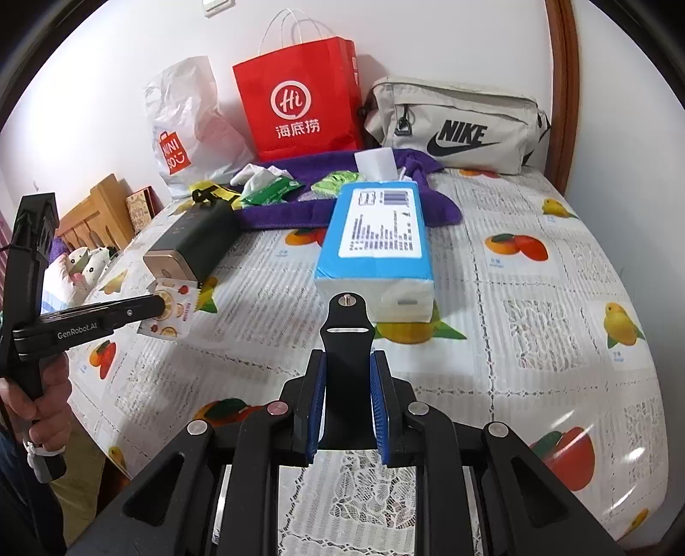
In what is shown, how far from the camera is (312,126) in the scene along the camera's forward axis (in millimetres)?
447

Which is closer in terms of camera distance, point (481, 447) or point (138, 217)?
point (481, 447)

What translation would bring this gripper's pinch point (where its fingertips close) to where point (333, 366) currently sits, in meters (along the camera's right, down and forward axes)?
(-0.008, -0.001, -0.010)

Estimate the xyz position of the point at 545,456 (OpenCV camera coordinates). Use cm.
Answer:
(14.0, 11.8, 11.9)

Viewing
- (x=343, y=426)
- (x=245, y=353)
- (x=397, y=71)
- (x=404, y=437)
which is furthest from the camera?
(x=397, y=71)

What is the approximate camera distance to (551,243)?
26.5 centimetres

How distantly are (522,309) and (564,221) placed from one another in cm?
23.3

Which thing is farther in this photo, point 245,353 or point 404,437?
point 245,353

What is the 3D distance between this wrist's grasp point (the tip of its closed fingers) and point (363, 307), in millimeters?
33

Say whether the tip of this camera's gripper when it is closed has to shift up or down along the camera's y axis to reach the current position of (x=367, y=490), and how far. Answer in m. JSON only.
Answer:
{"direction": "down", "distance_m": 0.092}

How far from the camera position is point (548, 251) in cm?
25.6

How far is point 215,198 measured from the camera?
32.6 cm

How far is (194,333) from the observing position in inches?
9.52

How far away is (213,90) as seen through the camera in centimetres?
38.7

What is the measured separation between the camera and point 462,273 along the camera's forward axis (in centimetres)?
25.0

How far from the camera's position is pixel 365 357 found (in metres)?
0.122

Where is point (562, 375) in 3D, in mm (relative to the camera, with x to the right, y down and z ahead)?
(178, 70, 157)

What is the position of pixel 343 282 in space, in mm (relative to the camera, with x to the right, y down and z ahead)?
(-4, -6, 193)

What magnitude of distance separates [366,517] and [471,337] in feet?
0.525

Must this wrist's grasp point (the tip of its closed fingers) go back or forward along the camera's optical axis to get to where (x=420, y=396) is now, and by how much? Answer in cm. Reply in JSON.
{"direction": "forward", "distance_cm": 4.4}

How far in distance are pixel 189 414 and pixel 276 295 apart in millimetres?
147

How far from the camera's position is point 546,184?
1.280ft

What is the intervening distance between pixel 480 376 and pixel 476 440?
128 mm

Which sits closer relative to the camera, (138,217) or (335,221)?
(335,221)

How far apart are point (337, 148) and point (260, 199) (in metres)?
0.215

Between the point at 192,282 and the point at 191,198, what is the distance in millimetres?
441

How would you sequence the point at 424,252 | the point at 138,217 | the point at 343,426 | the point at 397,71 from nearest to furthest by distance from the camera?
the point at 343,426
the point at 424,252
the point at 397,71
the point at 138,217
